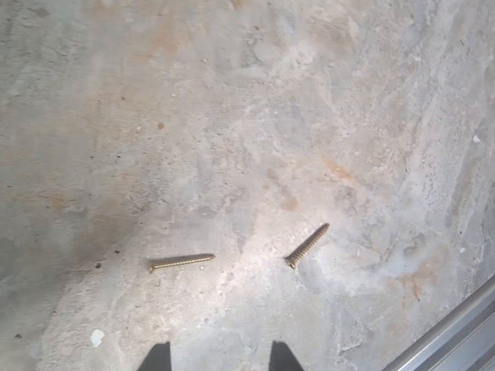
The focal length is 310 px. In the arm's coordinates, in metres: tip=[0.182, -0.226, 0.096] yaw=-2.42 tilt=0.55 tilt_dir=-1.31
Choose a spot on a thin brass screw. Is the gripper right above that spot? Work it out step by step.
Thin brass screw: at (178, 260)
Going straight down, the gripper lands at: (175, 278)
Offset right in the image ≈ 0.002 m
Offset up in the image ≈ 0.009 m
Image right, in the arm's axes = (cos(yaw), sin(yaw)) = (cos(-2.42), sin(-2.42)) = (-0.751, -0.661)
Image up, in the arm's axes = (-sin(yaw), cos(yaw)) = (0.661, -0.751)
Move = offset right × image right + offset up × image up = 0.002 × (-0.751, -0.661) + 0.009 × (0.661, -0.751) = (0.004, -0.008) m
Goal = tip + move = (0.182, -0.226) + (0.004, -0.008) = (0.186, -0.234) m
Length of the move = √(0.004² + (-0.008)²) = 0.009 m
Lined up (within 0.02 m)? 0.009 < 0.02, so yes
